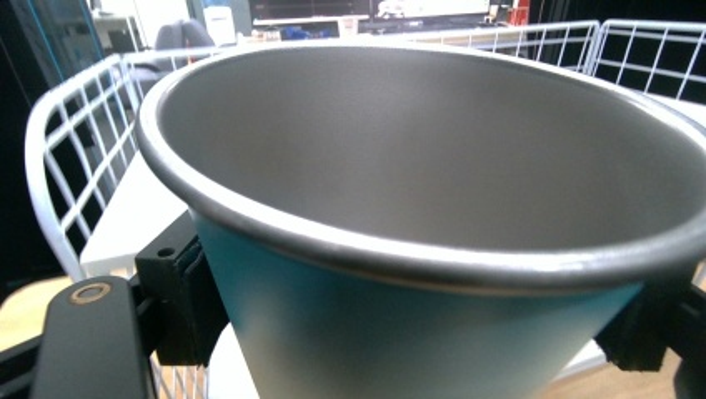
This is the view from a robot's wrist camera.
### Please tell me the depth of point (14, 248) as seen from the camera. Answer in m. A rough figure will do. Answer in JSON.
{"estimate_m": 1.04}

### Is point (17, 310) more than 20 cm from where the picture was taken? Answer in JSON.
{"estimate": true}

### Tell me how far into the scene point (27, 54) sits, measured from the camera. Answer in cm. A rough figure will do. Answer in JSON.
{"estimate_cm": 97}

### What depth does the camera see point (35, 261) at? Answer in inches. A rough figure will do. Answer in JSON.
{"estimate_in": 42}

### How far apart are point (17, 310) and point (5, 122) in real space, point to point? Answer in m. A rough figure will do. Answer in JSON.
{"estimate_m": 0.83}

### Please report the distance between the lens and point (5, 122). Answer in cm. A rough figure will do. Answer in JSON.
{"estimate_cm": 93}

